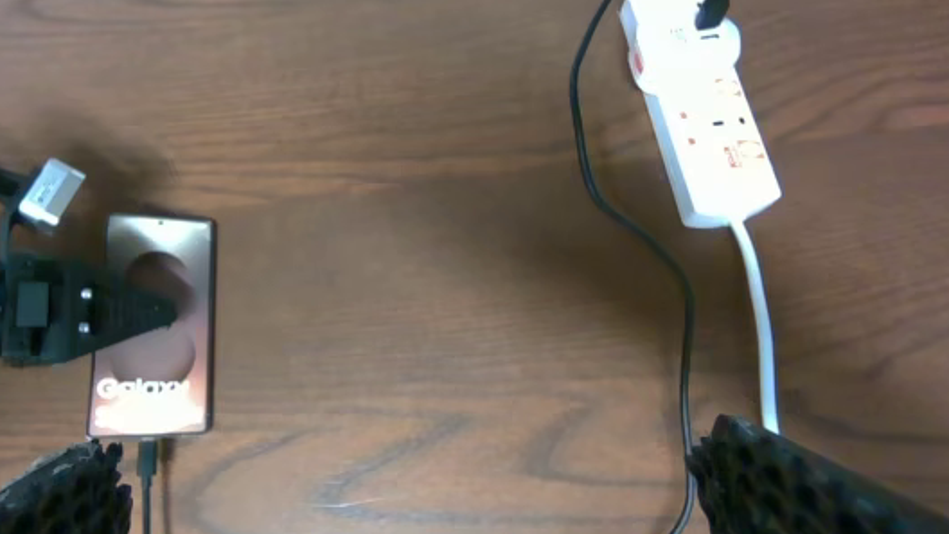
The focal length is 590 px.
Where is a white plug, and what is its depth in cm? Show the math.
Pixel: (682, 58)
Edges: (650, 114), (742, 90)
Size in pixels = √((742 - 650)² + (114 - 90)²) = 95 px
Real size ≈ 6.6 cm
Depth = focal length · real size / size in pixels = 590 · 6.6 / 95 = 41.0 cm
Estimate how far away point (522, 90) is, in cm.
47.6
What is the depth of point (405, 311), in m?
0.422
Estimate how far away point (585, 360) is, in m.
0.397
